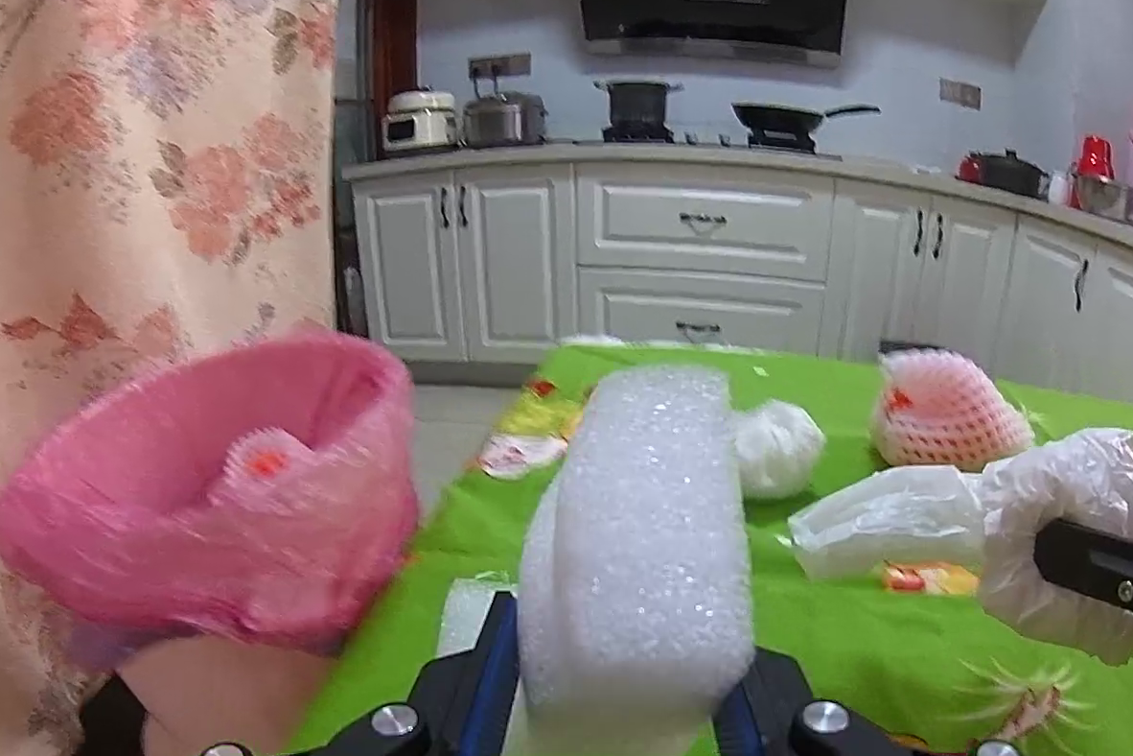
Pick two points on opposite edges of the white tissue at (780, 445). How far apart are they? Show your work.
Physical size ≈ 5.3 cm
Edges: (774, 399), (788, 497)
Apparent size = √((788 − 774)² + (497 − 399)²) = 99 px
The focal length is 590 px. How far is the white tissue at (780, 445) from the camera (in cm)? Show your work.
Depth = focal length × physical size ÷ apparent size = 590 × 5.3 ÷ 99 = 31.6 cm
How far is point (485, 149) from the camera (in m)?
1.718
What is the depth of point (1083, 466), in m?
0.131
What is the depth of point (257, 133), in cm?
44.3
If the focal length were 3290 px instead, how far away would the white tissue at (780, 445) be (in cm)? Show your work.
Depth = focal length × physical size ÷ apparent size = 3290 × 5.3 ÷ 99 = 176.1 cm
